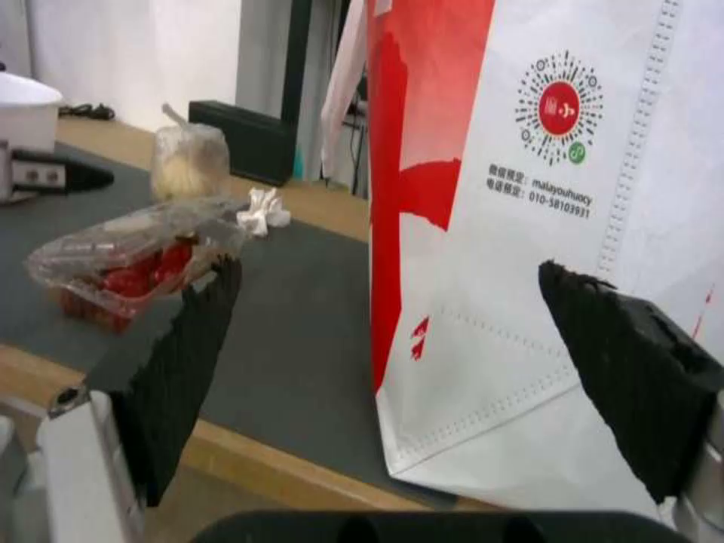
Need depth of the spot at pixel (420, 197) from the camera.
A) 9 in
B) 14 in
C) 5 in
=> A)
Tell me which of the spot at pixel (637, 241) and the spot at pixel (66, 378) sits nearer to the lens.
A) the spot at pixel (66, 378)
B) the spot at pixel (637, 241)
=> B)
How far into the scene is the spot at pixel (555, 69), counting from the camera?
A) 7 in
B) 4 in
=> A)
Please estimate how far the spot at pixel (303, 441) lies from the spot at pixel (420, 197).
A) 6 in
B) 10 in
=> A)
